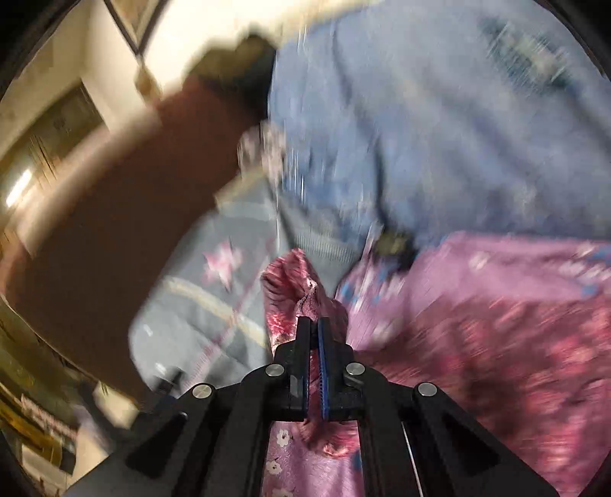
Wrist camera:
- depth from camera for the grey cloth at (214,306)
- Somewhere near 34 cm.
- Tell me the distance from the camera to the pink-purple floral garment at (477,325).
- It's roughly 22 cm from the lens.
- What's the camera depth reading for the surface at (249,187)?
- Depth: 53 cm.
- Is the surface at (412,79) in front of the surface at (368,375), as seen from the camera? Answer yes or no.
- no
- The surface at (186,283) and the surface at (351,75): which one is nearer to the camera?
- Should be the surface at (351,75).
- Between the surface at (188,82) and the surface at (222,301), what's closest to the camera?
- The surface at (222,301) is closer to the camera.
